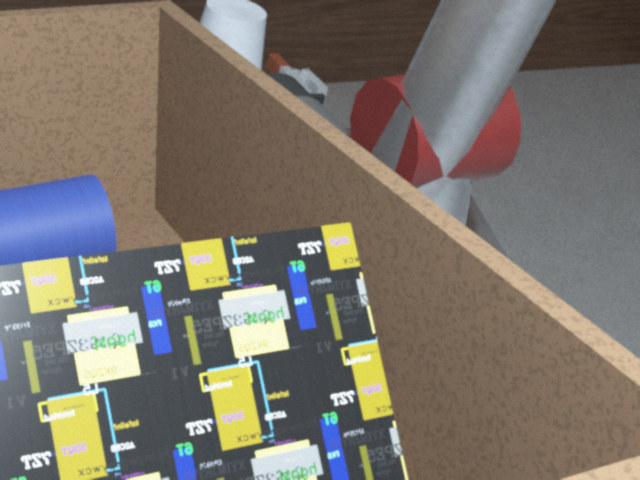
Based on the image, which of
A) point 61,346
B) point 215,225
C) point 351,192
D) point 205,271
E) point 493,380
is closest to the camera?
point 61,346

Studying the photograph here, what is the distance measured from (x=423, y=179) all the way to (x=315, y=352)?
0.992ft

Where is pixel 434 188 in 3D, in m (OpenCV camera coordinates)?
(0.076, -0.034, 0.806)

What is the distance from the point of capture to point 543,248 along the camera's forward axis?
296.7 centimetres

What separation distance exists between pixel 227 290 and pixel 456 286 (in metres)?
0.15

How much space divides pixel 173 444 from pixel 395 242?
0.22m

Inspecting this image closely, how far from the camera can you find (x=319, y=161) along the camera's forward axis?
2.335ft

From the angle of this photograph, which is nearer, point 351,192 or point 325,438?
point 325,438

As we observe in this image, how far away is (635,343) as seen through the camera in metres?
2.60

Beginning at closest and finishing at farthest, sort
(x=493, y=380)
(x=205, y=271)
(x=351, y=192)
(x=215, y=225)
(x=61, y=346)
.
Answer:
(x=61, y=346)
(x=205, y=271)
(x=493, y=380)
(x=351, y=192)
(x=215, y=225)

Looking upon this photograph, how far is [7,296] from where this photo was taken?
0.46 m

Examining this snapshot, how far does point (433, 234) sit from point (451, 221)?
0.038 feet

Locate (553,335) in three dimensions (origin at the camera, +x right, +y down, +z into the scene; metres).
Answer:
(0.104, 0.042, 0.538)

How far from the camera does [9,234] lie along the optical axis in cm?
79.5

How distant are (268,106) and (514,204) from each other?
2483mm

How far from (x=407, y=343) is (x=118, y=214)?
0.38 metres

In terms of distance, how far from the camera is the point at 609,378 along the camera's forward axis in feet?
1.67

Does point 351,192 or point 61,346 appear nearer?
point 61,346

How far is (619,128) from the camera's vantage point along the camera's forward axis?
3758mm

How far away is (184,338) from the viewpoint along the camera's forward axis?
1.589 feet

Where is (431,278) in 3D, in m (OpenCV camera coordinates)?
(0.057, 0.020, 0.621)

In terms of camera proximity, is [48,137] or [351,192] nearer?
[351,192]

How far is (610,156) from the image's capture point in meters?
3.54
